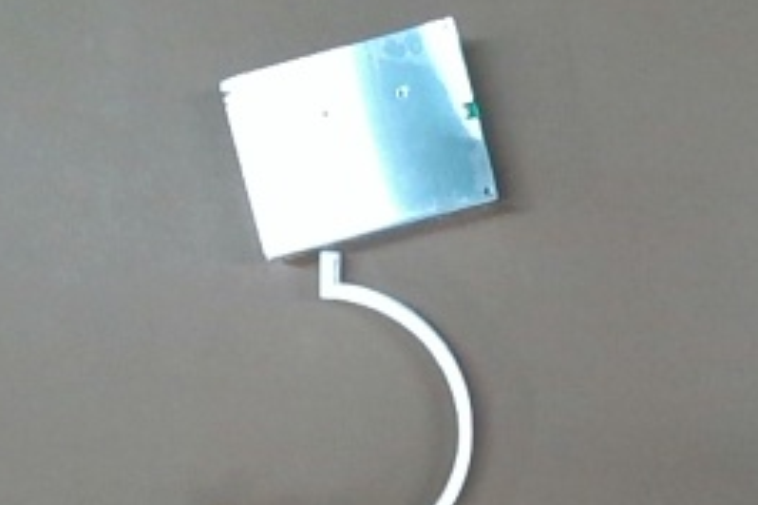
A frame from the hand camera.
the silver plate est. width = 13.0 cm
the white curved strip distance to camera = 61.6 cm
distance between the white curved strip at [331, 289] and the silver plate at [357, 141] = 8.3 cm
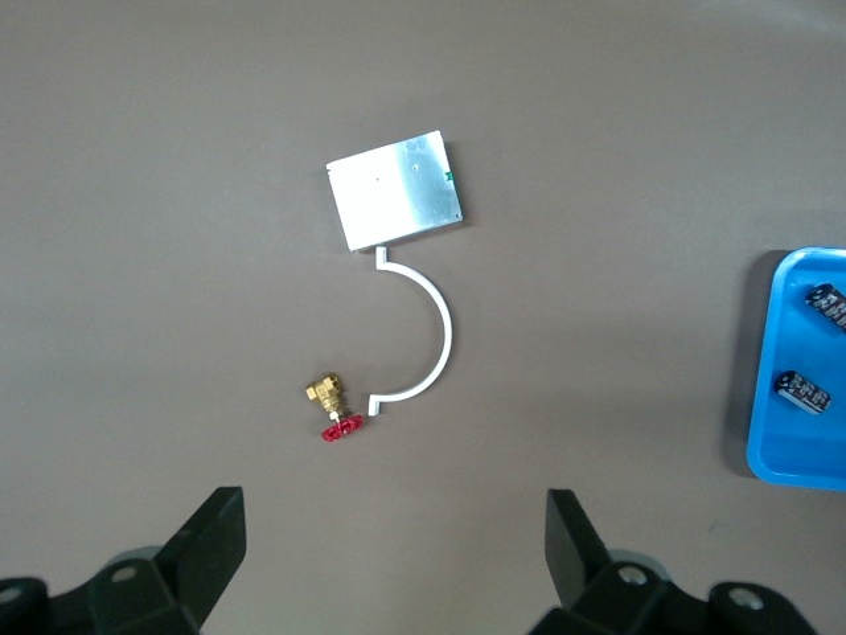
the electrolytic capacitor at [803, 393] distance to camera = 55.6 cm
distance between the electrolytic capacitor at [803, 393] and the brass valve at [327, 390] = 53.2 cm
